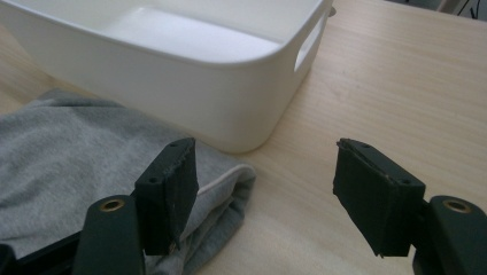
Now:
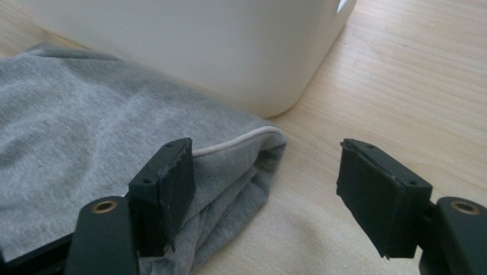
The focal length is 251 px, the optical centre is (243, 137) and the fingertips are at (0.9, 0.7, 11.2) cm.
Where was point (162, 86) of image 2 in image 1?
[156, 131]
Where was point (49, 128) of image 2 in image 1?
[63, 169]
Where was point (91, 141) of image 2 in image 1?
[96, 177]
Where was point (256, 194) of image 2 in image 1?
[234, 217]
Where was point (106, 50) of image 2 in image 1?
[107, 97]
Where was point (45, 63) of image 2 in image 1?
[56, 112]
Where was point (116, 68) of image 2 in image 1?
[117, 114]
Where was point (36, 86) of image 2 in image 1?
[49, 132]
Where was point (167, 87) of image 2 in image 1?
[160, 131]
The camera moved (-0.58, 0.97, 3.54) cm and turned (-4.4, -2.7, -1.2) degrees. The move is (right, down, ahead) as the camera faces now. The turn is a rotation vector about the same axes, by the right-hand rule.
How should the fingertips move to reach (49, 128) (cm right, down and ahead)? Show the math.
Match in image 1: (63, 169)
Lens distortion: small
Without the rotation = (63, 169) rotated by (4.4, 2.7, 1.2) degrees = (81, 145)
Parallax in x = 81 - 49 = 32 px
Pixels from centre = 81 - 243 = -162 px
Depth = (focal length * move right - pixels from centre * move ahead) / parallax = (251 * (-0.58) - (-162) * 3.54) / 32 = (-145.58 - (-573.48)) / 32 = 427.9 / 32 = 13.4 cm
Right of the camera = (x - centre x) * depth / focal length = (49 - 243) * 13.4 / 251 = -10.4 cm
Down from the camera = (y - centre y) * depth / focal length = (128 - 137) * 13.4 / 251 = -0.5 cm
Offset = (right, down, depth) - fingertips = (-10.4, -0.5, 13.4) - (0.9, 0.7, 11.2) = (-11.3, -1.2, 2.2) cm
Between the fingers? no
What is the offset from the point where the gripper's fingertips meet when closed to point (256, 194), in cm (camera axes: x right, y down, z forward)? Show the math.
Match in image 1: (234, 217)
Lens distortion: small, but the shift is too small to rely on once the turn is undone
Depth: about 12.4 cm
Right of the camera = (x - centre x) * depth / focal length = (256 - 243) * 12.4 / 251 = 0.6 cm
Down from the camera = (y - centre y) * depth / focal length = (194 - 137) * 12.4 / 251 = 2.8 cm
Offset = (right, down, depth) - fingertips = (0.6, 2.8, 12.4) - (0.9, 0.7, 11.2) = (-0.3, 2.1, 1.2) cm
Between the fingers? no
